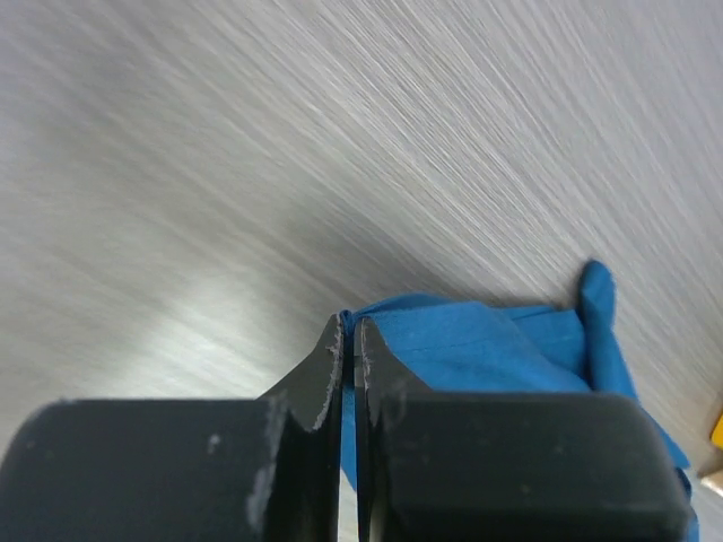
From the viewpoint of this shot, is the spot at pixel (478, 61) under 590 mm away?
A) No B) Yes
-> B
Say how far the spot at pixel (134, 202) is from the spot at pixel (406, 325).
A) 187 mm B) 88 mm C) 19 mm D) 41 mm
-> A
I want to know how far the spot at pixel (376, 129) is from the camera.
A) 138 mm B) 578 mm C) 282 mm
-> C
please estimate depth for the spot at pixel (394, 153)
A) 132 mm B) 291 mm
-> B
Is the spot at pixel (406, 325) more remote from the camera than the spot at pixel (293, 220)?
A) No B) Yes
-> B
